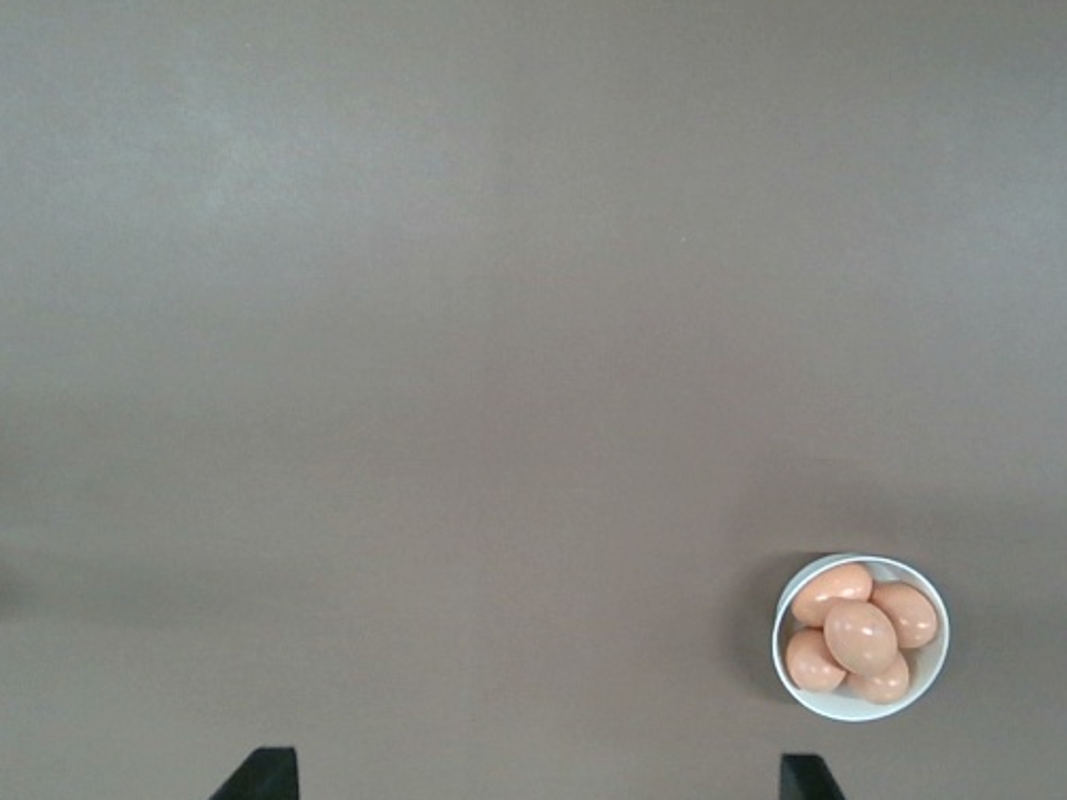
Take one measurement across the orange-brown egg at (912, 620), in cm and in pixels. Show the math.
Physical span ≈ 4.8 cm
Edge pixels: (887, 582), (927, 642)
Span in pixels = √((927 − 887)² + (642 − 582)²) = 72 px
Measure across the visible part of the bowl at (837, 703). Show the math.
Physical span ≈ 12.0 cm
Edge pixels: (773, 637), (949, 637)
Span in pixels = 949 − 773 = 176 px
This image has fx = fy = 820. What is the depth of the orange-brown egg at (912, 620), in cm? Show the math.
Depth = focal length × physical span ÷ span in pixels = 820 × 4.8 ÷ 72 = 54.7 cm
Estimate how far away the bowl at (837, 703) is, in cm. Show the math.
Depth = focal length × physical span ÷ span in pixels = 820 × 12.0 ÷ 176 = 55.9 cm
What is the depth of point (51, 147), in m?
0.535
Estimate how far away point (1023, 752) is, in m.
0.616
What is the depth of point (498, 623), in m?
0.601
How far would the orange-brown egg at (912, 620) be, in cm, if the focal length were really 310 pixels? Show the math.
Depth = focal length × physical span ÷ span in pixels = 310 × 4.8 ÷ 72 = 20.7 cm
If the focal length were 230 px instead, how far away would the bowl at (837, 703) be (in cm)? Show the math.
Depth = focal length × physical span ÷ span in pixels = 230 × 12.0 ÷ 176 = 15.7 cm
